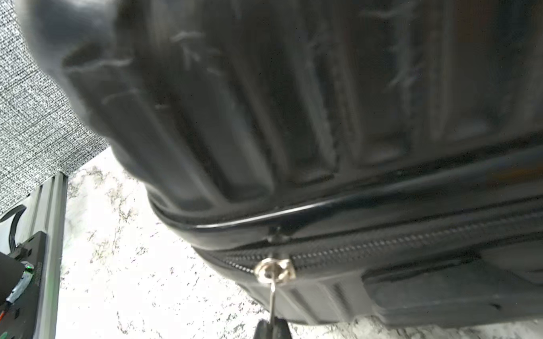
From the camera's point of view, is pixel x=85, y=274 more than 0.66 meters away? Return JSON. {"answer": false}
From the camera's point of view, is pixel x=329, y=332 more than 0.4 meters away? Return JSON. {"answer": false}
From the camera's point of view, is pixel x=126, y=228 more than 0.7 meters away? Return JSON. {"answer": false}
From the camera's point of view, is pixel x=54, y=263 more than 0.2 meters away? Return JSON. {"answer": true}
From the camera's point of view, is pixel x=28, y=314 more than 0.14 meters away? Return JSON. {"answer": true}
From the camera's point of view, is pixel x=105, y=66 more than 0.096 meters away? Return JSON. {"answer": false}
